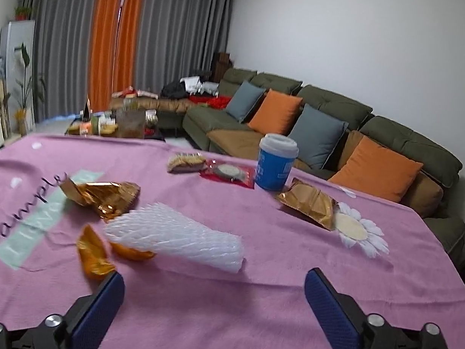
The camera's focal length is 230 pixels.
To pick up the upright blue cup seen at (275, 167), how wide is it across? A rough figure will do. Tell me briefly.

Close to 5cm.

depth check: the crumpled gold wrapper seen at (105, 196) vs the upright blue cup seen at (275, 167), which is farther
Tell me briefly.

the upright blue cup

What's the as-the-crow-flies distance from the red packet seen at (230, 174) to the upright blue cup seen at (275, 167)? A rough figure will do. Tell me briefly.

~7cm

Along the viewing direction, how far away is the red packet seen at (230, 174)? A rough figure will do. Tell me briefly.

36cm, roughly.

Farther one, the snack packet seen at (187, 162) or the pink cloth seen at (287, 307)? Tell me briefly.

Looks like the snack packet.

